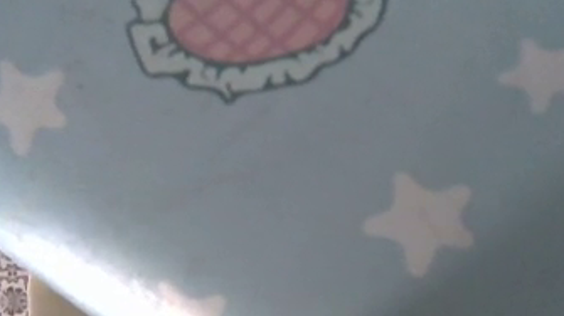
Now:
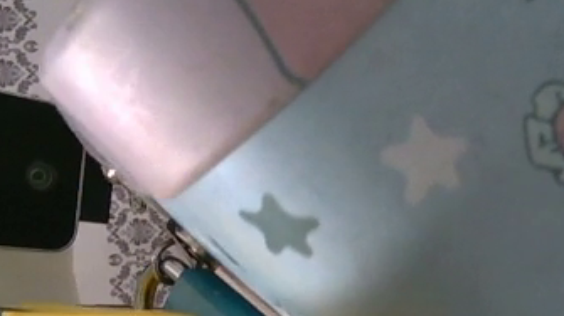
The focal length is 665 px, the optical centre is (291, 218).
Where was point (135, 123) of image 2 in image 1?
moved
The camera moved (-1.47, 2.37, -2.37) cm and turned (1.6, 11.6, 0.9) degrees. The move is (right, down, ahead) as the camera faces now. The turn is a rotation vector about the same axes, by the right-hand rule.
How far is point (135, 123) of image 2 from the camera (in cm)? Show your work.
In image 1: it moved, so can't triangulate
Depth ≈ 5.4 cm
